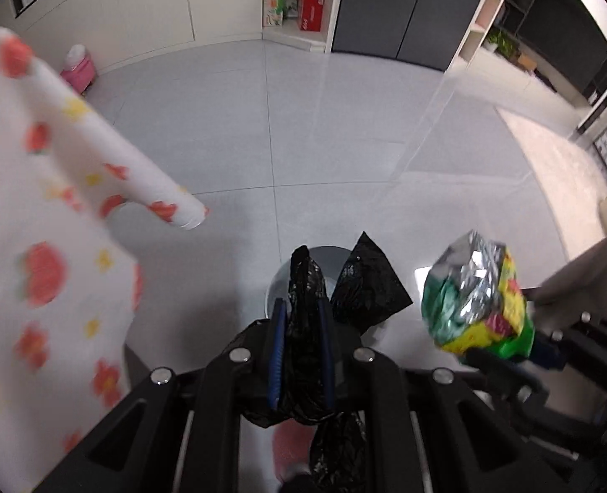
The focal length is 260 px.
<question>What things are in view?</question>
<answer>black plastic bag, shiny crumpled wrapper, patterned fabric, robot grippers, cabinets, tiled floor, pink object</answer>
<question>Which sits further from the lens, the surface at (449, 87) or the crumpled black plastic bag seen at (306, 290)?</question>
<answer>surface at (449, 87)</answer>
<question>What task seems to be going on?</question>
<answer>The robot seems to be handling trash and a black garbage bag over a bin.</answer>
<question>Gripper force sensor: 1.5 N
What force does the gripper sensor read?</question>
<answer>1.5 N</answer>
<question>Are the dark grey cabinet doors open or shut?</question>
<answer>shut</answer>
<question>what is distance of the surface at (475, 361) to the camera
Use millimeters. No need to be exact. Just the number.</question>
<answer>103</answer>
